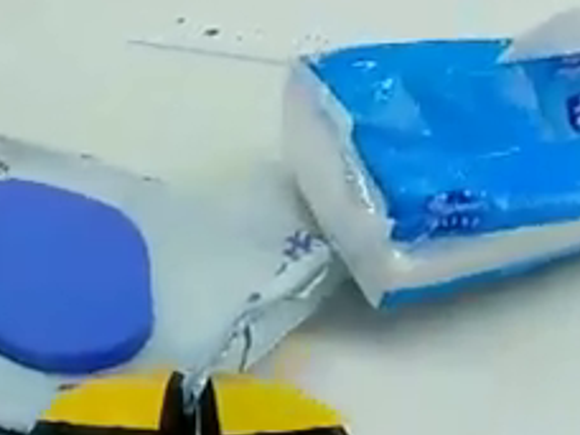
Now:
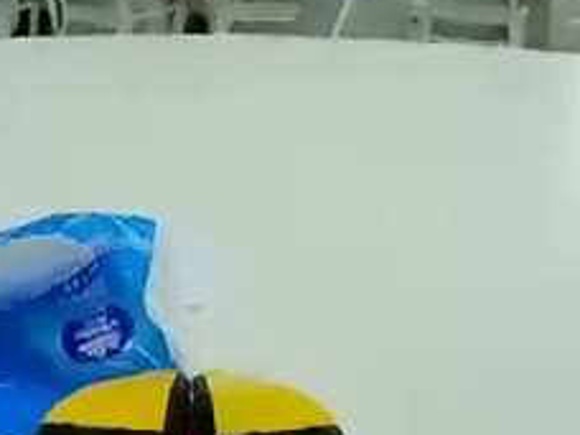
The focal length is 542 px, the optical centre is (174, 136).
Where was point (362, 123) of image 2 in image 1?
out of view
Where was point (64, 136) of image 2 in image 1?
out of view
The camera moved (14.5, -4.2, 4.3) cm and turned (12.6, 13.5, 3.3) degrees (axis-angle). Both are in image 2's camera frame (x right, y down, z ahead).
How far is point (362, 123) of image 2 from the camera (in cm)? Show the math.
Same point in image 1: out of view, so can't triangulate
Depth ~ 45.0 cm
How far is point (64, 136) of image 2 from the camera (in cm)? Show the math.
Same point in image 1: out of view, so can't triangulate
Depth ~ 45.8 cm
